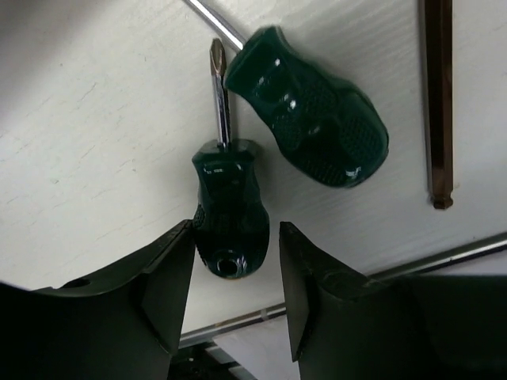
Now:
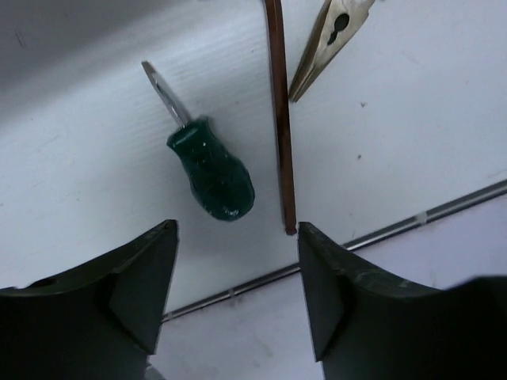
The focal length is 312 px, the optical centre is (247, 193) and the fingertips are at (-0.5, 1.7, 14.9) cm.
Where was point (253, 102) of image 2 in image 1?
out of view
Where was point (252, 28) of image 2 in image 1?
out of view
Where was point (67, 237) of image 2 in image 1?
[131, 219]
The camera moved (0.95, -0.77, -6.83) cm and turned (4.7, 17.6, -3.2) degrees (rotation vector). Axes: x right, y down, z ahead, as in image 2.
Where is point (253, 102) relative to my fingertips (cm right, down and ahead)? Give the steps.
Same point in image 1: out of view, so can't triangulate
Estimated depth ≈ 18.1 cm
Right of the camera = (x - centre x) · depth / focal length = (253 - 247) · 18.1 / 312 = 0.3 cm
Down from the camera = (y - centre y) · depth / focal length = (102 - 193) · 18.1 / 312 = -5.3 cm
From the fingertips = (right, down, depth) - fingertips = (0.3, -5.3, 18.1) - (-0.5, 1.7, 14.9) = (0.8, -7.0, 3.2) cm
Would the fingertips close on that exact spot? no
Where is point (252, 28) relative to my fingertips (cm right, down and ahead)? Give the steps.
Same point in image 1: out of view, so can't triangulate
Estimated depth ≈ 16.2 cm
Right of the camera = (x - centre x) · depth / focal length = (252 - 247) · 16.2 / 312 = 0.3 cm
Down from the camera = (y - centre y) · depth / focal length = (28 - 193) · 16.2 / 312 = -8.6 cm
From the fingertips = (right, down, depth) - fingertips = (0.3, -8.6, 16.2) - (-0.5, 1.7, 14.9) = (0.8, -10.3, 1.3) cm
Would the fingertips close on that exact spot? no
